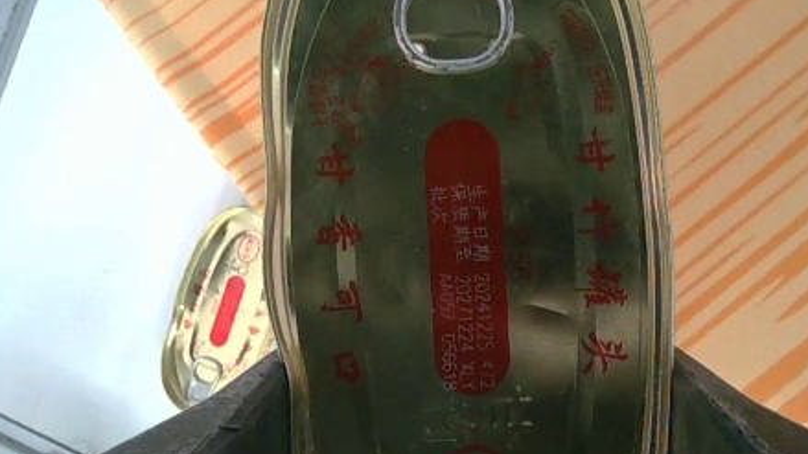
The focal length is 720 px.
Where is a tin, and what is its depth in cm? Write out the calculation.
Position in the image: (468, 263)
Edge pixels: (267, 258), (671, 244)
Size in the image = √((671 - 267)² + (258 - 244)²) = 404 px
Actual size ≈ 7.0 cm
Depth = focal length × actual size / size in the image = 720 × 7.0 / 404 = 12.5 cm
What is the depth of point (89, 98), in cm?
55.9
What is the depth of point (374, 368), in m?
0.124
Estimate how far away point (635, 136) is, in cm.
12.2
